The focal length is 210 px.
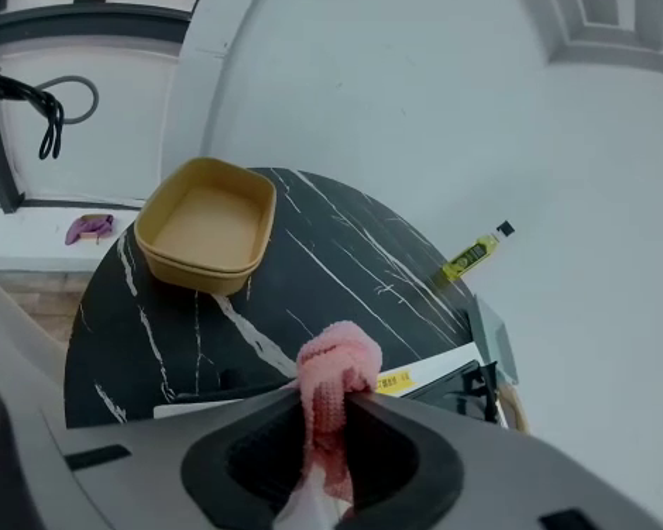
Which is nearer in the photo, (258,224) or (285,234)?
(258,224)

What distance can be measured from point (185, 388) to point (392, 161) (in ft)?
2.931

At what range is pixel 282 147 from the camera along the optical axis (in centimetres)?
63.0

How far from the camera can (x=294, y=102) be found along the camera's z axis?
0.533 meters

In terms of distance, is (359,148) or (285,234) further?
(359,148)

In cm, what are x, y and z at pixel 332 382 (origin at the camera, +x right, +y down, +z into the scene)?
(0.0, 5.1, 8.5)

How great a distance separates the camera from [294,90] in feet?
1.664

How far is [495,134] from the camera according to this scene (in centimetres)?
71.5

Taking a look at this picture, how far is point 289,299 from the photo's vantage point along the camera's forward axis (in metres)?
0.241

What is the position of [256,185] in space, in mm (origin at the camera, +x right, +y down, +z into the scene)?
(-99, -107, 269)

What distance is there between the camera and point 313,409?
0.084 meters

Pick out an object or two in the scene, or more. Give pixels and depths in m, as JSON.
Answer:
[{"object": "pink cloth", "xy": [340, 362], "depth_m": 0.090}]

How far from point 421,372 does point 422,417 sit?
110 millimetres

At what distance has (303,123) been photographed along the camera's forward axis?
0.591m

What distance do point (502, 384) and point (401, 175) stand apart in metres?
0.810

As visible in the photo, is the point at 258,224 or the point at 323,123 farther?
the point at 323,123

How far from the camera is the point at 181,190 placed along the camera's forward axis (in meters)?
0.215

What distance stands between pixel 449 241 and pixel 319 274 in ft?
2.594
